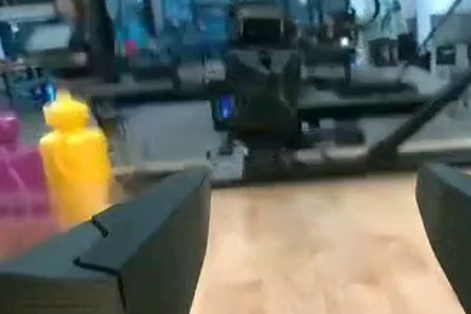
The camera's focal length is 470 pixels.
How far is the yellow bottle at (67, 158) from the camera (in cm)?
58.4
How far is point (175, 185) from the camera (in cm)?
9.0
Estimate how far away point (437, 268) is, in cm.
46.0
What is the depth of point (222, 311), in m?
0.42
